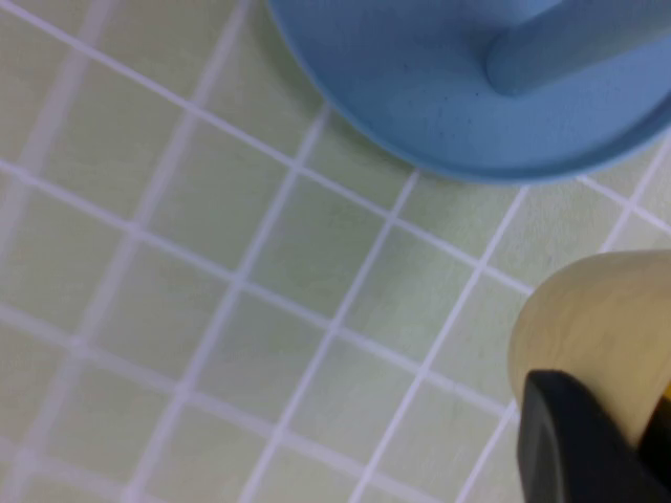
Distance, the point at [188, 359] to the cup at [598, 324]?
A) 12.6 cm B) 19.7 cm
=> B
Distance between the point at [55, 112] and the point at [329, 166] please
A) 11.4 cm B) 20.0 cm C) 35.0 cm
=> A
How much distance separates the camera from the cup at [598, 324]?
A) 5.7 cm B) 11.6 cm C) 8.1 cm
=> B
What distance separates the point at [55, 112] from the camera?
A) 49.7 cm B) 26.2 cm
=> B
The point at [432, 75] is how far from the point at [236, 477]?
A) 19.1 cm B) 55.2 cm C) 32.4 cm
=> A
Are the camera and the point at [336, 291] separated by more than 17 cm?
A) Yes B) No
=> A
